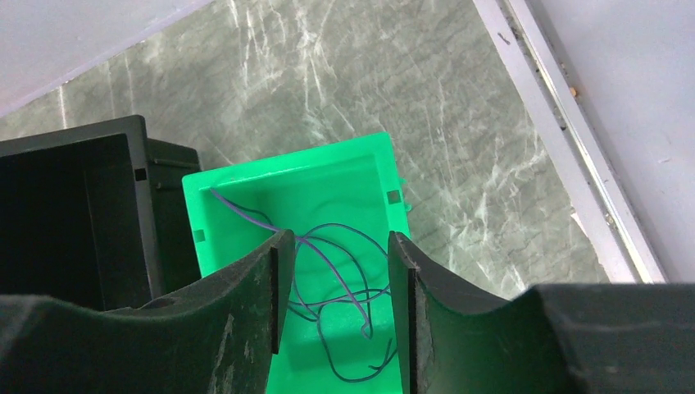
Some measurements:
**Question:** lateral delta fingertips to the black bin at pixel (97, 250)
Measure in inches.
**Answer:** Left 8.0 inches

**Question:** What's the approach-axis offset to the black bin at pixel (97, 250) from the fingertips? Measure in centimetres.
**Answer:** 6.8 centimetres

